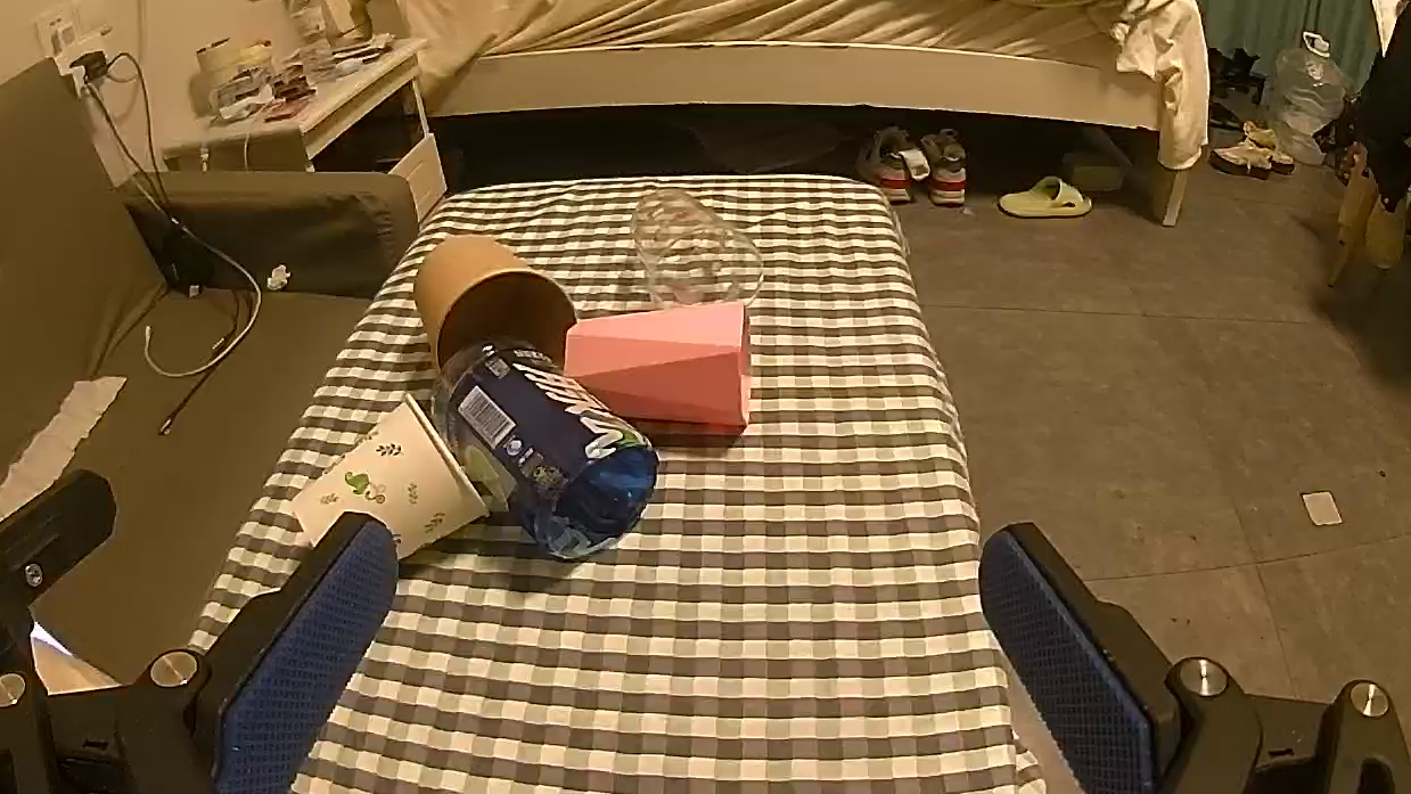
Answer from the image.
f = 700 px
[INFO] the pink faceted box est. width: 5.7 cm
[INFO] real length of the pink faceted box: 9.6 cm
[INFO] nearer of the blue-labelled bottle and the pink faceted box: the blue-labelled bottle
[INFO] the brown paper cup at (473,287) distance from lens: 36.5 cm
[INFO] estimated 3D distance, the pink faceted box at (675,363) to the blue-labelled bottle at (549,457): 8.8 cm
